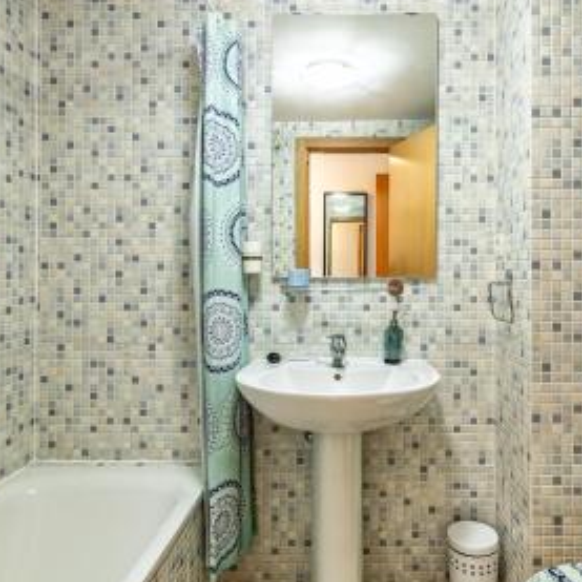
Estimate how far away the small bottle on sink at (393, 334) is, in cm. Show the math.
Edge pixels: (394, 310), (392, 364)
Actual span ≈ 19.3 cm
Apparent span = √((394 - 392)² + (364 - 310)²) = 54 px
Focal length ≈ 500 px
Distance = focal length × actual span / apparent span = 500 × 19.3 / 54 = 178.7 cm
